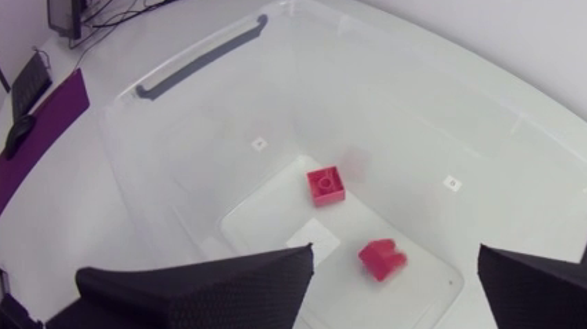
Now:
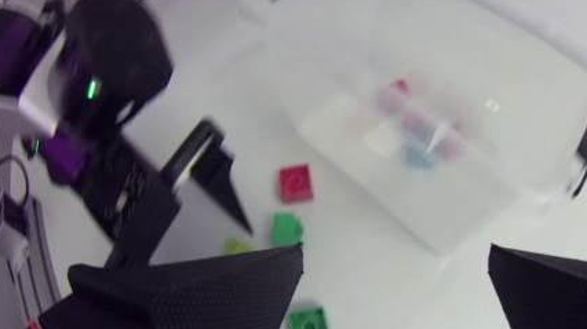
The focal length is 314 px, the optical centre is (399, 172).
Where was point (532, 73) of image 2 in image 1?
[490, 176]
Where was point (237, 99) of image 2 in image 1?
[166, 182]
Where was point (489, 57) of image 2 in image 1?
[433, 149]
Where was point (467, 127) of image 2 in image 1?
[416, 221]
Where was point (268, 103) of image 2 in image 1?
[194, 190]
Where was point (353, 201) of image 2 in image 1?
hidden
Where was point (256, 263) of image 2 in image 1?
on the gripper
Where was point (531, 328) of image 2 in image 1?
on the gripper
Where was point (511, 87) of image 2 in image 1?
[463, 189]
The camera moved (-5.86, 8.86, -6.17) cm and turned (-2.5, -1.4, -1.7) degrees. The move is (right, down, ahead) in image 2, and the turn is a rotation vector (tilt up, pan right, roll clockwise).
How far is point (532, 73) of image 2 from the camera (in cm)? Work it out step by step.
In image 1: (490, 176)
Lens distortion: too large to triangulate
Estimated depth ≈ 26.5 cm
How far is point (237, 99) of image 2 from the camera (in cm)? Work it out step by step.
In image 1: (166, 182)
Lens distortion: too large to triangulate
Estimated depth ≈ 37.3 cm
